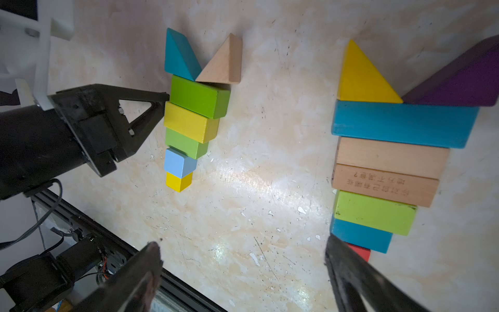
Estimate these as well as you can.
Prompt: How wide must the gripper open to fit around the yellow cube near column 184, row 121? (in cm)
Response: 2.8

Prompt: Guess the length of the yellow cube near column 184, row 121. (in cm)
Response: 6.5

